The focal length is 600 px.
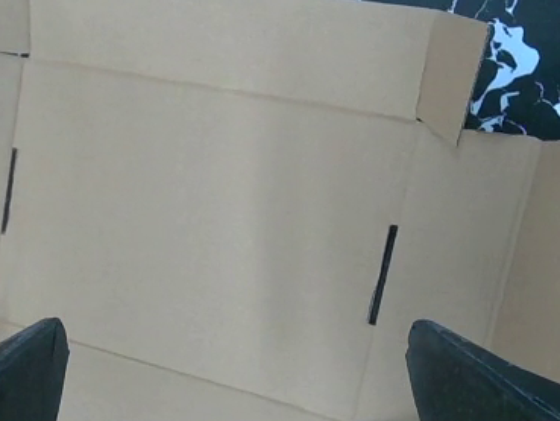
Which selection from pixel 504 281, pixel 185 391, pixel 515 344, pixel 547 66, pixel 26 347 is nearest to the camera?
pixel 26 347

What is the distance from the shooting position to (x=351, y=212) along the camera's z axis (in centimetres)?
35.5

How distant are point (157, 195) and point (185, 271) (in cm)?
5.2

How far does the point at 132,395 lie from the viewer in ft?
1.283

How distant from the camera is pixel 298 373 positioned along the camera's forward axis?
363mm

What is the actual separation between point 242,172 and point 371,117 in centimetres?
8.3

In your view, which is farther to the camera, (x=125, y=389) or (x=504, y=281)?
(x=125, y=389)

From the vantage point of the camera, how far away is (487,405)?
102 millimetres

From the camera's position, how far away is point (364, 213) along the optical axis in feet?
1.158

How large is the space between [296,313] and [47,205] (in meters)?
0.182

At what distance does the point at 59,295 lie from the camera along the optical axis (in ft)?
1.280

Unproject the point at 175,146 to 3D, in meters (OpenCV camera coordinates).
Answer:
(-0.067, -0.040, 0.376)

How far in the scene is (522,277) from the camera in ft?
1.036

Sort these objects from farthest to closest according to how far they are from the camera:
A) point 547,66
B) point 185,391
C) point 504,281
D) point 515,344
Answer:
point 185,391 → point 547,66 → point 504,281 → point 515,344

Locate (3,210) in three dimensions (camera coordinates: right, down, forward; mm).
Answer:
(-189, 0, 396)

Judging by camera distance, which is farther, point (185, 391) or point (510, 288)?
point (185, 391)

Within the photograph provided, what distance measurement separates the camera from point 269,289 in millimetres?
367

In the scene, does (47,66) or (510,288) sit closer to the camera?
(510,288)

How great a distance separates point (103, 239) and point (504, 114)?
10.18 inches

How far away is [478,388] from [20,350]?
8.9 cm

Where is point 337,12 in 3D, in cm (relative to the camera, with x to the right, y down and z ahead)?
(3.2, -11.1, 34.6)

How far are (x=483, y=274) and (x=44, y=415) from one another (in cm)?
26.5

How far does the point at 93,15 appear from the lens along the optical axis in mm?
376
